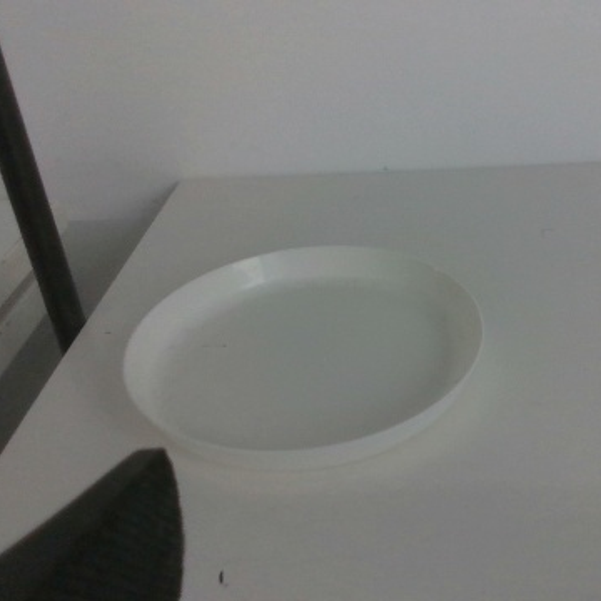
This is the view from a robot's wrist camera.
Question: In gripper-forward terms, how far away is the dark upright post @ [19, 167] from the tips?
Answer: approx. 34.6 centimeters

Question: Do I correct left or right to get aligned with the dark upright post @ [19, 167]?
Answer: left

